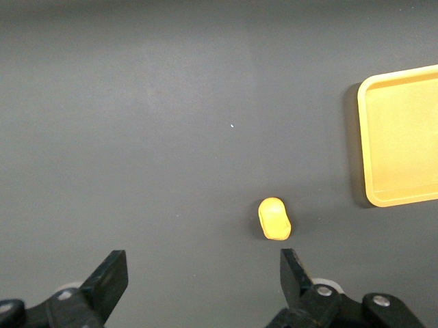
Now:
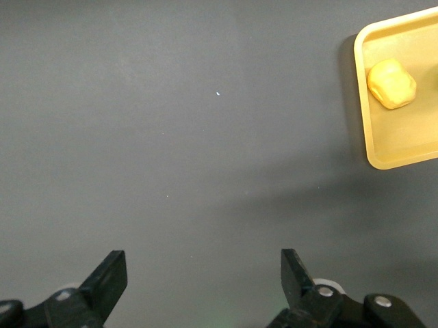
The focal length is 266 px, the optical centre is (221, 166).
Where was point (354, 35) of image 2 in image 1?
[358, 84]
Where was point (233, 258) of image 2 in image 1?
[234, 280]
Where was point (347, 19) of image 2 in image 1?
[352, 69]
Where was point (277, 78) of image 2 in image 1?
[286, 116]
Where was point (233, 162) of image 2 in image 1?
[240, 188]
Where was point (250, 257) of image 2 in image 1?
[249, 280]
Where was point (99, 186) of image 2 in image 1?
[115, 201]
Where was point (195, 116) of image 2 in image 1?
[209, 144]
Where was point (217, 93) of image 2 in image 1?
[232, 126]
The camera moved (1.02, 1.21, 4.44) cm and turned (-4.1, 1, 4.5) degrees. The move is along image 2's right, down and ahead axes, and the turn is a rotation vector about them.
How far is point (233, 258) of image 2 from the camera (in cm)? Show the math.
In image 1: (234, 280)
Lens distortion: small
With the camera's turn undone = (234, 280) rotated by (4.1, -1, -4.5) degrees = (237, 257)
Parallax in x = 237 - 233 = 4 px, too small to triangulate
Estimated depth ≈ 57.5 cm
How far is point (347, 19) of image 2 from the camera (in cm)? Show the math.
In image 1: (352, 69)
Lens distortion: small
With the camera's turn undone = (352, 69) rotated by (4.1, -1, -4.5) degrees = (341, 38)
Parallax in y = 38 - 19 = 19 px
Pixels from centre = 38 - 166 = -128 px
Depth = (focal length * move down - pixels from centre * move ahead) / parallax = (266 * 1.21 - (-128) * 4.44) / 19 = (321.86 - (-568.32)) / 19 = 890.18 / 19 = 46.9 cm
